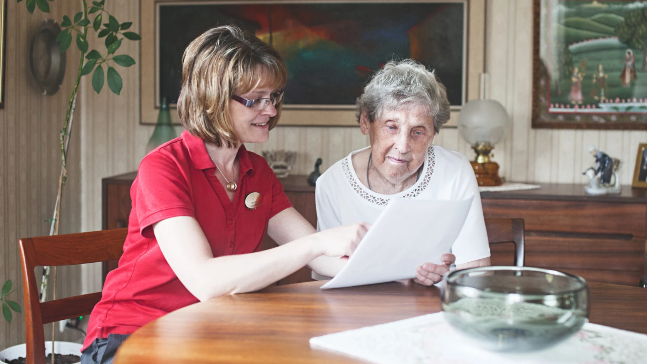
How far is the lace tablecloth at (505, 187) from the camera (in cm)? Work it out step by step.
Edges: (478, 189), (540, 185)
Real size ≈ 30.7 cm
Apparent size = √((540 − 478)² + (189 − 185)²) = 62 px
Focal length ≈ 600 px
Depth = focal length × real size / apparent size = 600 × 30.7 / 62 = 297.1 cm
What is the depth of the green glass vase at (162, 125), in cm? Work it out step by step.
Edges: (166, 97), (147, 152)
Real size ≈ 33.1 cm
Apparent size = √((166 − 147)² + (152 − 97)²) = 58 px
Depth = focal length × real size / apparent size = 600 × 33.1 / 58 = 342.4 cm
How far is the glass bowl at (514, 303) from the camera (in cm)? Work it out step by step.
Edges: (442, 309), (588, 309)
Real size ≈ 21.1 cm
Apparent size = 588 − 442 = 146 px
Depth = focal length × real size / apparent size = 600 × 21.1 / 146 = 86.7 cm
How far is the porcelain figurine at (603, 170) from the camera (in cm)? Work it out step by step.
Edges: (593, 146), (593, 194)
Real size ≈ 23.0 cm
Apparent size = 194 − 146 = 48 px
Depth = focal length × real size / apparent size = 600 × 23.0 / 48 = 287.5 cm
